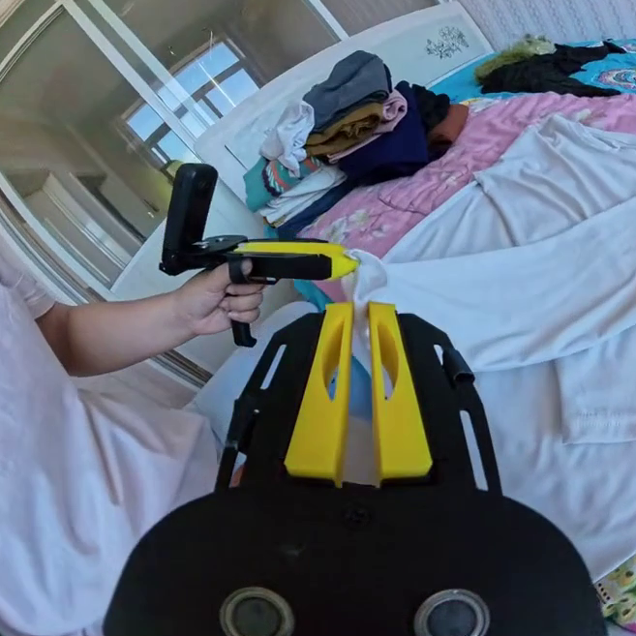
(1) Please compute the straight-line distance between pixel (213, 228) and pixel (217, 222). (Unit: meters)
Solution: 0.041 m.
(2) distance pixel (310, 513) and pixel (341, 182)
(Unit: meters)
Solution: 0.780 m.
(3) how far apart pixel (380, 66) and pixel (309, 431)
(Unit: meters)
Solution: 0.771 m.
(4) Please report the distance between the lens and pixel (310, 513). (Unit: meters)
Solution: 0.047 m.
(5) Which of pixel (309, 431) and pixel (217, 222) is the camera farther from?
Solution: Pixel (217, 222).
